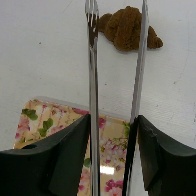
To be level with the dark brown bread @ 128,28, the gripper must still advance 15.9 cm.
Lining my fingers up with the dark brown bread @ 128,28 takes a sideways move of 1.8 cm to the right.
